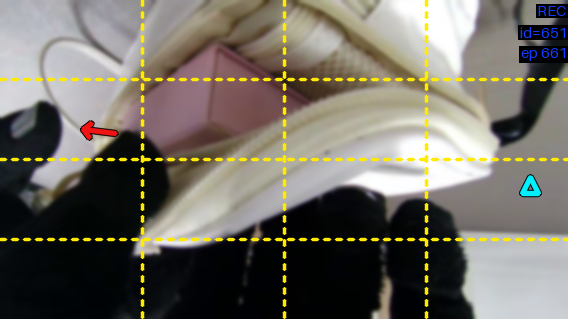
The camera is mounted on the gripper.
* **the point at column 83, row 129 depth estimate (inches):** 16.8
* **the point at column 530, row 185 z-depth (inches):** 14.0
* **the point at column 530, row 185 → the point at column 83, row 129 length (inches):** 21.7
